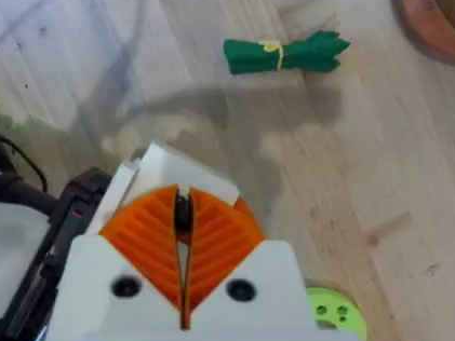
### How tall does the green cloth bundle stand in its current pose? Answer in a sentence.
It stands 3.0 cm high.

